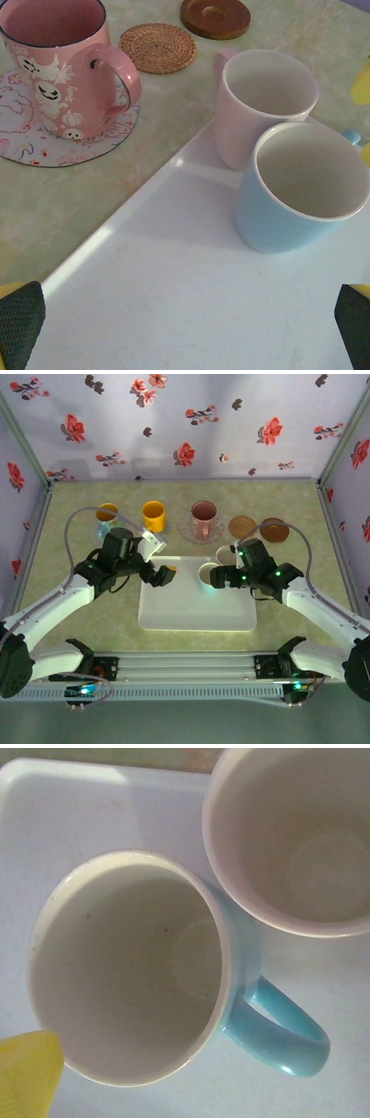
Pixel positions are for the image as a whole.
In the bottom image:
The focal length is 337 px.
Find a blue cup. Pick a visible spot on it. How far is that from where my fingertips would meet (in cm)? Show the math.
Where the fingertips would meet: pixel (228, 1042), depth ≈ 9.3 cm
Blue cup: pixel (137, 979), depth ≈ 18.1 cm
Forward = object depth − fingertip depth = 18.1 − 9.3 = 8.8 cm
Right of the fingertips ≈ -4.7 cm
Down from the fingertips ≈ 0.0 cm
Total distance = √(forward² + right² + down²) = √(8.8² + (-4.7)² + 0.0²) = 10.0 cm
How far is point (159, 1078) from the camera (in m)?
0.10
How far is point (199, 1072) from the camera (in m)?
0.21
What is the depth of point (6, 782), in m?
0.28
